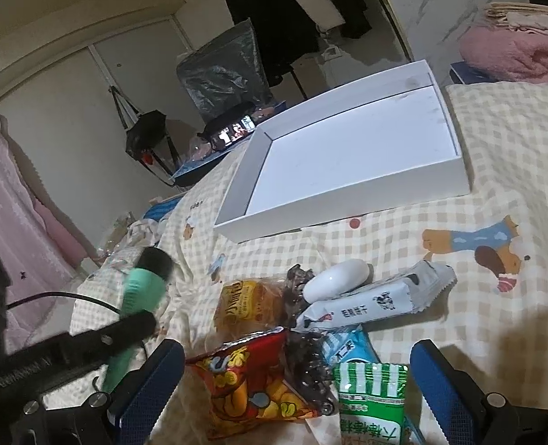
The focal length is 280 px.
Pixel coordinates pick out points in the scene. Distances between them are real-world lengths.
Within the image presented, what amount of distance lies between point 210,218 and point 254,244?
141 mm

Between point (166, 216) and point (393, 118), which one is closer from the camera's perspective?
point (393, 118)

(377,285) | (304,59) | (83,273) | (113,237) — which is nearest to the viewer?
(377,285)

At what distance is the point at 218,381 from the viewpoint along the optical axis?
0.470 ft

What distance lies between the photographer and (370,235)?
0.693ft

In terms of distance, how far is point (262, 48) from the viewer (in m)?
1.331

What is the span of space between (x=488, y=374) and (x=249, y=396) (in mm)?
136

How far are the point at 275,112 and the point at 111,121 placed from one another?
1122mm

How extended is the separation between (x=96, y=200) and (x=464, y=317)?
169.2cm

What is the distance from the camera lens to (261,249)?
0.296 m

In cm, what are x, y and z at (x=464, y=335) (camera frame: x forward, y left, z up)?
(10.8, -9.8, -5.5)

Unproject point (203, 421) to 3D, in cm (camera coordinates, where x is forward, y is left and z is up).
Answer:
(17.0, 6.0, -15.2)

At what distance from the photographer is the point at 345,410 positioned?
0.392ft

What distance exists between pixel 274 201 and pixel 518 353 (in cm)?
28.7

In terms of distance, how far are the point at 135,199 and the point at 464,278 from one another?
1.733 m

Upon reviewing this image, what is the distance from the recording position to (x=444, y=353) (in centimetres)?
11.2

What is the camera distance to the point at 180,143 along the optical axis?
1810 mm

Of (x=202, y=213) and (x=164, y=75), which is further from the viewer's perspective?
(x=164, y=75)

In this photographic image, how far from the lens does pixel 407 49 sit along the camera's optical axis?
101.9 cm

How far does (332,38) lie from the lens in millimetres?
1447

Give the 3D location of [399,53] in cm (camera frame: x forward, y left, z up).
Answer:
(131.0, -71.0, 105.2)

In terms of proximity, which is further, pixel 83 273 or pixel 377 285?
pixel 83 273

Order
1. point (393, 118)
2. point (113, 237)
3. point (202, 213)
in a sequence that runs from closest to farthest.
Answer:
point (393, 118) < point (202, 213) < point (113, 237)
